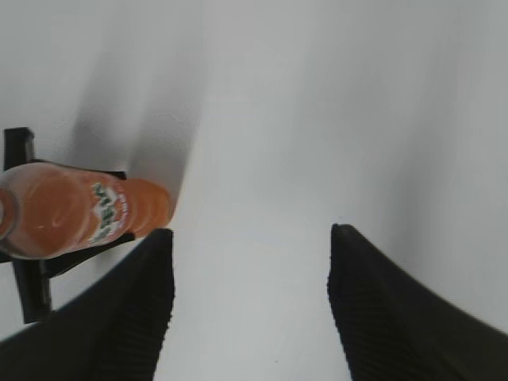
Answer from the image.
How far are the pincers' tips from the bottle at (72, 210) in mm? Return JSON.
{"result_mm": 153}
